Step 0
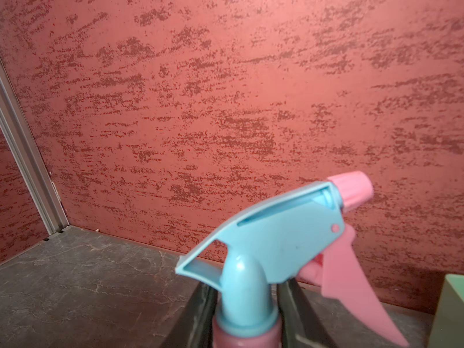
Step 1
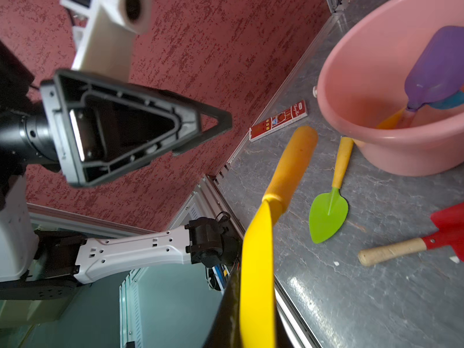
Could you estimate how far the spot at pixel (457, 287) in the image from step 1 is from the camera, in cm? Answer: about 24 centimeters
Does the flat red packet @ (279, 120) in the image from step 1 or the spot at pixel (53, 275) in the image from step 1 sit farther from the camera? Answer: the flat red packet @ (279, 120) in the image from step 1
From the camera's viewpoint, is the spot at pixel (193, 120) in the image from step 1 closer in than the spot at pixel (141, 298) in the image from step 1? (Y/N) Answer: Y
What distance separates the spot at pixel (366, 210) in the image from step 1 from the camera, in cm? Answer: about 35 centimeters
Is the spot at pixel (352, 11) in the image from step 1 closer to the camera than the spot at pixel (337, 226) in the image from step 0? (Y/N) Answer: N
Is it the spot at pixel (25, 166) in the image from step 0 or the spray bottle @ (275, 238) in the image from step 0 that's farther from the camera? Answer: the spot at pixel (25, 166) in the image from step 0
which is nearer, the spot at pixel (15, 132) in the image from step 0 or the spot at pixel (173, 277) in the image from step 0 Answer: the spot at pixel (173, 277) in the image from step 0
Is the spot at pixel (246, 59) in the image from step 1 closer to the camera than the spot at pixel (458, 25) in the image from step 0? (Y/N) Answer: N
